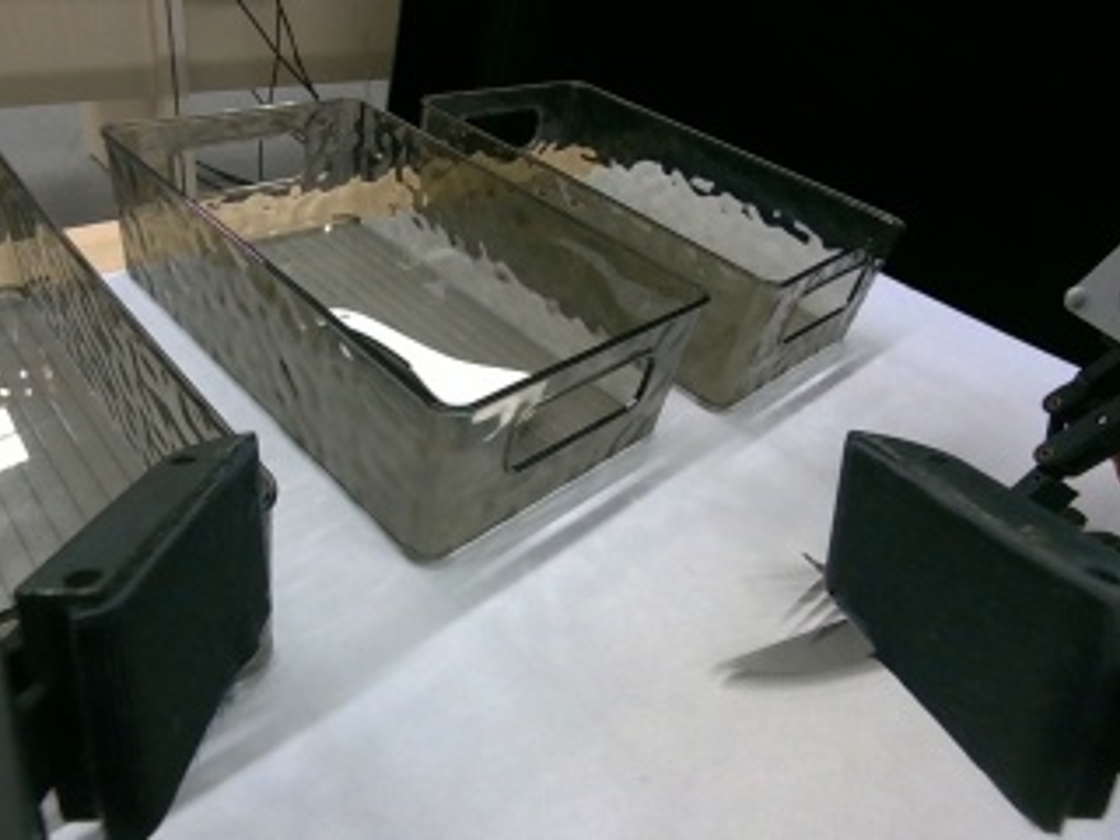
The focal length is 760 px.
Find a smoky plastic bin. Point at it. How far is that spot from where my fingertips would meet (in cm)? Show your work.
Where the fingertips would meet: at (554, 470), depth ≈ 11.4 cm
Smoky plastic bin: at (449, 337), depth ≈ 40.3 cm
Forward = object depth − fingertip depth = 40.3 − 11.4 = 28.9 cm
Right of the fingertips ≈ -3.1 cm
Down from the fingertips ≈ -5.1 cm
Distance = √(forward² + right² + down²) = √(28.9² + (-3.1)² + (-5.1)²) = 29.5 cm
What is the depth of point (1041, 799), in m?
0.070
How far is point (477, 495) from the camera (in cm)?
27.6
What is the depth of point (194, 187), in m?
0.410
